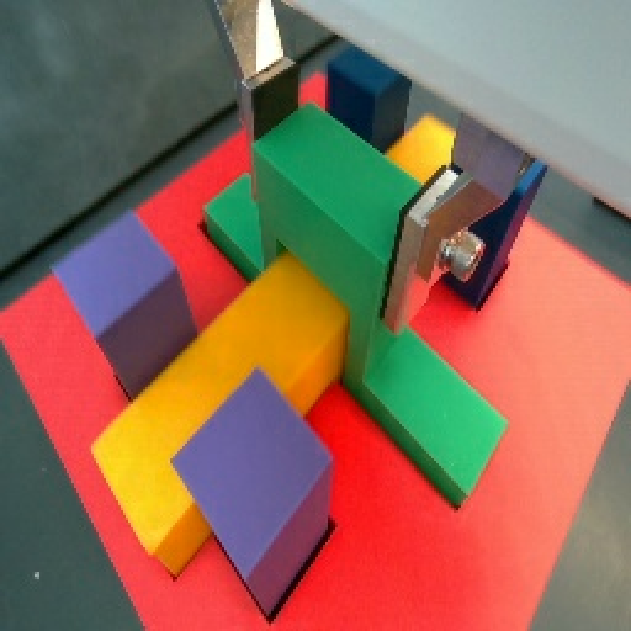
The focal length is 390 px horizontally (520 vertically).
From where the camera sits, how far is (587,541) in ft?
0.622

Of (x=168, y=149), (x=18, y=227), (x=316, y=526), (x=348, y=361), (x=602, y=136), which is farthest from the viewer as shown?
(x=168, y=149)

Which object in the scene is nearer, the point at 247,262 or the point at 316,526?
the point at 316,526

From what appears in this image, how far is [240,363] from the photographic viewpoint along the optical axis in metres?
0.142

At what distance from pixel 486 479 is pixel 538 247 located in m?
0.107

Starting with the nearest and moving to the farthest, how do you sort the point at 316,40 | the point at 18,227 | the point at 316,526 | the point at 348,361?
the point at 316,526
the point at 348,361
the point at 18,227
the point at 316,40

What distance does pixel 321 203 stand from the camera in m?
0.128

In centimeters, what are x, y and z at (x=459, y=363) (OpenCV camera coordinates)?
(6.8, 1.5, 17.4)

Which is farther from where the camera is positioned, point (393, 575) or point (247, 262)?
point (247, 262)

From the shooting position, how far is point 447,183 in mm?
108

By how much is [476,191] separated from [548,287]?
126 mm

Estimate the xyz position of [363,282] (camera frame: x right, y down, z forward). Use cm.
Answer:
(1.8, -0.9, 12.9)

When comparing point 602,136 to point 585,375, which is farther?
point 585,375

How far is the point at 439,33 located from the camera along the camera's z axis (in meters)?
0.066

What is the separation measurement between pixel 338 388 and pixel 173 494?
77 mm

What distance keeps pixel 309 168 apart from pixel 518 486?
0.121 metres

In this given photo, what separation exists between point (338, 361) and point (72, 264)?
0.332 ft

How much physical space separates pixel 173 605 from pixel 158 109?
28.4 centimetres

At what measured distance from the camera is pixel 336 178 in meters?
0.133

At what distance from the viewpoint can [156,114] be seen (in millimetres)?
315

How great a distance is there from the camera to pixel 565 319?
0.603ft

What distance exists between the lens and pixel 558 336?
0.180m

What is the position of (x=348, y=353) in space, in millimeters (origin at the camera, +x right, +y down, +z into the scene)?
(17, 11, 161)
